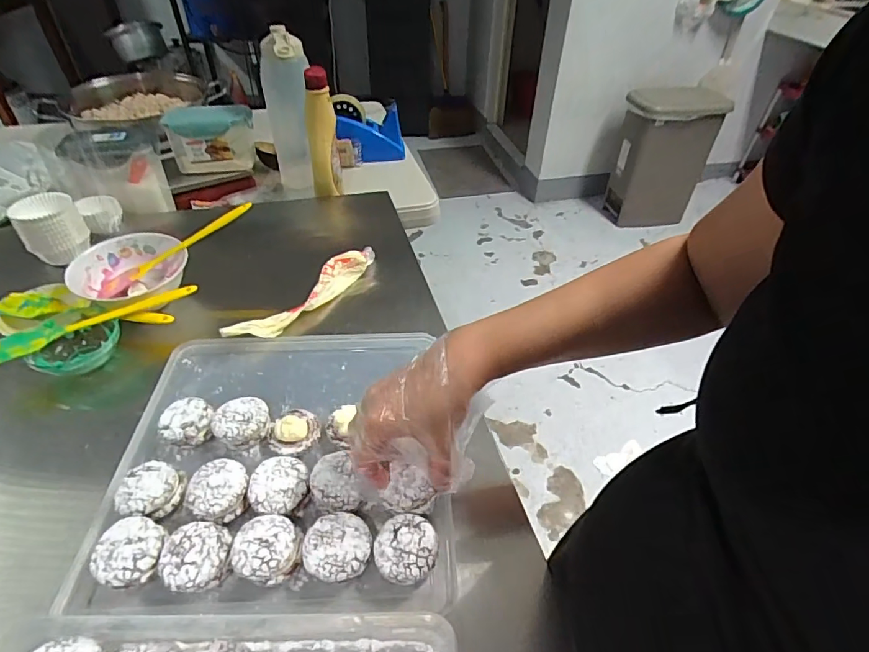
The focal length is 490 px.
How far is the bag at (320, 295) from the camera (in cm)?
60.6
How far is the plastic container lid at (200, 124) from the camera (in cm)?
87.0
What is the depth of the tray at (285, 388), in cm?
45.3
